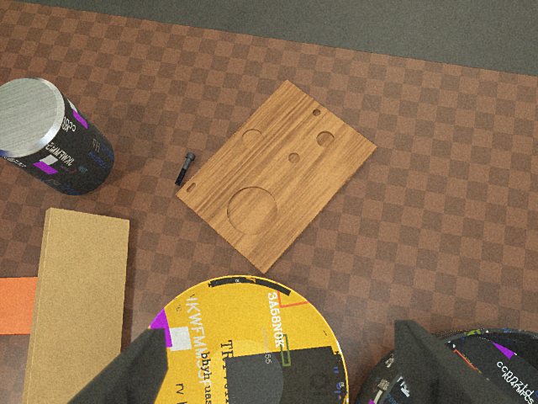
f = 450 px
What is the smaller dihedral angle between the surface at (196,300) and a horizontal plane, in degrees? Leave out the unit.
43

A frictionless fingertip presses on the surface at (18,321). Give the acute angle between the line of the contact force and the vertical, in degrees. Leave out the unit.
0

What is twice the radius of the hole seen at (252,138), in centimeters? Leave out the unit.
2.2

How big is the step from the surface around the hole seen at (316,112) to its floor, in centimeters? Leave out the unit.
0.6

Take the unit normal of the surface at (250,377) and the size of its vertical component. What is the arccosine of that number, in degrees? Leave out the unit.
0

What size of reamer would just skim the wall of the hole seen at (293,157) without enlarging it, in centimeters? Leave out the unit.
1.1

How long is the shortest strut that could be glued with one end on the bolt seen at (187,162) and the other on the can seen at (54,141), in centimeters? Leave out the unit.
6.9

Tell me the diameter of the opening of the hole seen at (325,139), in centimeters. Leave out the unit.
1.8

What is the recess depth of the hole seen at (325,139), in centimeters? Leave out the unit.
0.4

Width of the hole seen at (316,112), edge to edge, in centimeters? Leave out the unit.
0.8

